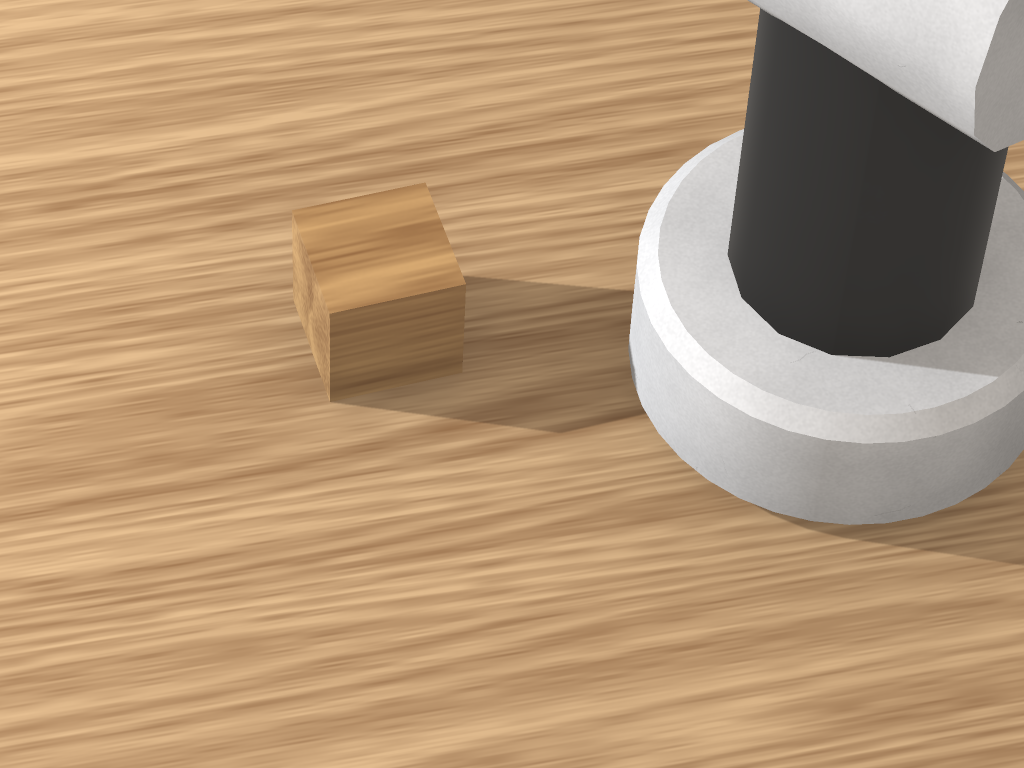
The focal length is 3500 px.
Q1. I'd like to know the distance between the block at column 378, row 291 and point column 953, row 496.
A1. 0.124m

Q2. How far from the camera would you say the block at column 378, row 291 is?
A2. 0.711m

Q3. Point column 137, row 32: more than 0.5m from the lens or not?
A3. yes

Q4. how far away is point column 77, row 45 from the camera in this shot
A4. 0.790m

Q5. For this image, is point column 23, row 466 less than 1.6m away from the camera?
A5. yes

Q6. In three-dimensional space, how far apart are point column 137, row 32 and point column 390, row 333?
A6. 0.119m

